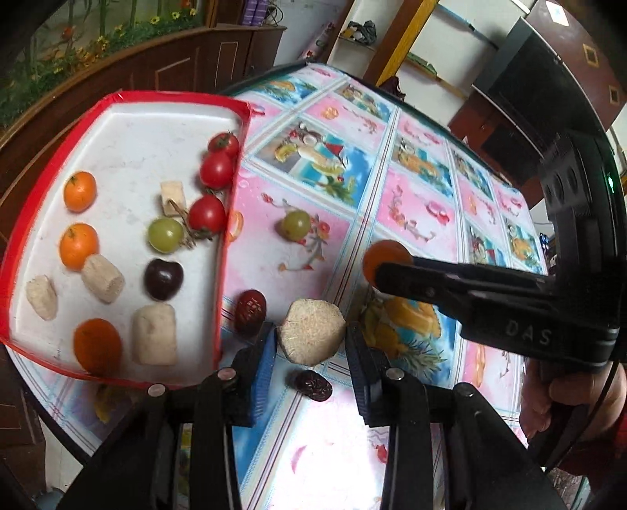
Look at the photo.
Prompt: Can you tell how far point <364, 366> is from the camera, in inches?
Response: Its depth is about 3.3in.

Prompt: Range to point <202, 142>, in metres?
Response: About 0.211m.

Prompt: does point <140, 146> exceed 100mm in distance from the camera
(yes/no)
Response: yes

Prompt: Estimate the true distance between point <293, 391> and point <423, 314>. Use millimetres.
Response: Somewhere around 138mm.

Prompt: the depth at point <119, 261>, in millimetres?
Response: Approximately 136mm.

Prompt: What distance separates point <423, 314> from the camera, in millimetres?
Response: 207mm, roughly.

